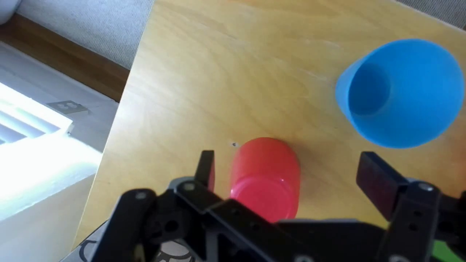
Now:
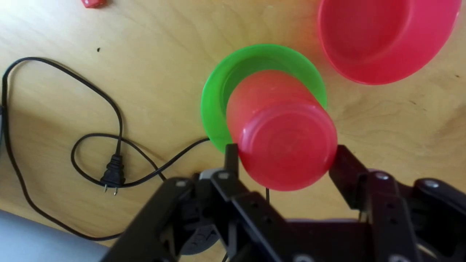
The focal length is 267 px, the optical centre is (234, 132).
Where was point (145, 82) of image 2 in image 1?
hidden
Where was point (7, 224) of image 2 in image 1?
out of view
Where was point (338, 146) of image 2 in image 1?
on the gripper
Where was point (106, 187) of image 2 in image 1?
out of view
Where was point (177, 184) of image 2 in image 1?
on the gripper
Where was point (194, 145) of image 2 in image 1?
out of view
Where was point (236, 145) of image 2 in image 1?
on the gripper
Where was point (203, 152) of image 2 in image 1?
out of view
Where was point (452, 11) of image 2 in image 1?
out of view
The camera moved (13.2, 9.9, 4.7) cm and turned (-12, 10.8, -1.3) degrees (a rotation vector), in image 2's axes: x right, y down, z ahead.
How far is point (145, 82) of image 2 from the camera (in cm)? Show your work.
Match in image 1: hidden, so can't triangulate
Estimated depth ~ 28.3 cm
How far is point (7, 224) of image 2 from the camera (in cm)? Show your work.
Match in image 1: out of view, so can't triangulate
Estimated depth ~ 34.4 cm
